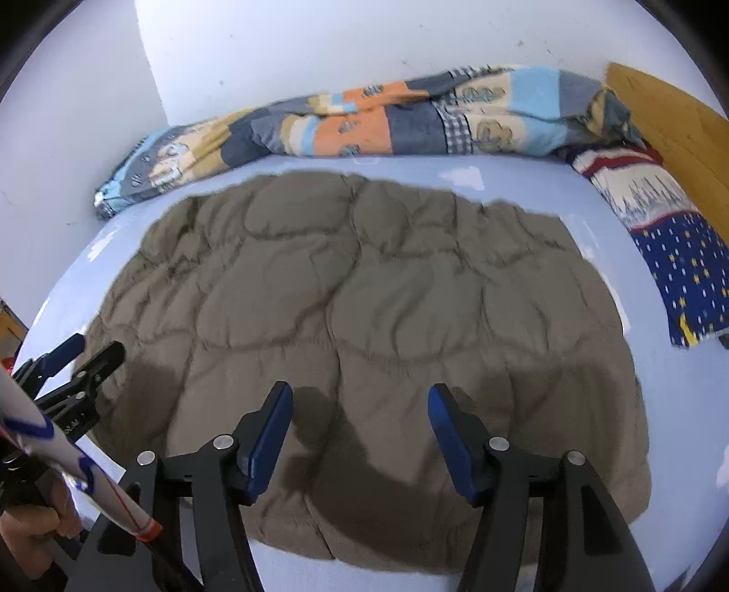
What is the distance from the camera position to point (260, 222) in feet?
0.666

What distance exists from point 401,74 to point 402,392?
1.053m

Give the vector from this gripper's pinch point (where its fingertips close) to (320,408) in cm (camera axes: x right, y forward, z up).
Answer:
(-2.0, 0.2, -1.1)

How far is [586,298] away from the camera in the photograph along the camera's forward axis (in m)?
0.157

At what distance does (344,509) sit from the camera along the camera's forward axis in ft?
0.364

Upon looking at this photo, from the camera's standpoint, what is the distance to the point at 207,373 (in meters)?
0.144

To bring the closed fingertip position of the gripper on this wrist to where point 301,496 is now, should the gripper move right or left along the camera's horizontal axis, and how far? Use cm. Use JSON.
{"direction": "left", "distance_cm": 2.9}

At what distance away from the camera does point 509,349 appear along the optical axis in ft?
0.468

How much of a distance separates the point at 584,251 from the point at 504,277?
25.3 centimetres

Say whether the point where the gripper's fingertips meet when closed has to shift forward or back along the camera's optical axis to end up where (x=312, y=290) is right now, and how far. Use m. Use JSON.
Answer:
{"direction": "forward", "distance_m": 0.035}

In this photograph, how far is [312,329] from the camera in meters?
0.152

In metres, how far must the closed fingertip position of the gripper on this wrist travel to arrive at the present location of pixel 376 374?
0.014

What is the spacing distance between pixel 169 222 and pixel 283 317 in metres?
0.223

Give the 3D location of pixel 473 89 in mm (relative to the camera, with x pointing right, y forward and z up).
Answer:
(271, 463, 531)

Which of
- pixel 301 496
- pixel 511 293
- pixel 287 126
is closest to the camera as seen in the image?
pixel 301 496

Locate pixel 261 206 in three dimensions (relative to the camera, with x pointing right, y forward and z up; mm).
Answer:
(-80, 210, 88)

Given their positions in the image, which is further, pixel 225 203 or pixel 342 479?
pixel 225 203

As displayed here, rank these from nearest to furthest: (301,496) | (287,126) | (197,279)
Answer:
1. (301,496)
2. (197,279)
3. (287,126)

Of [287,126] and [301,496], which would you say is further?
[287,126]

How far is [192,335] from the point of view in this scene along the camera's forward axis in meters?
0.159

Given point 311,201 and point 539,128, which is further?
point 539,128

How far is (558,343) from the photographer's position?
0.465ft

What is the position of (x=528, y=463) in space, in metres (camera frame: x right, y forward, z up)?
(0.051, 0.064, -0.045)

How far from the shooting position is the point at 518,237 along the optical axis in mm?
206

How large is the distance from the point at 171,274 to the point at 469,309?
251 mm

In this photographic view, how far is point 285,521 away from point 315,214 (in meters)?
0.204

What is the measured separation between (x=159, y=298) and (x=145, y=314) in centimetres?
2.2
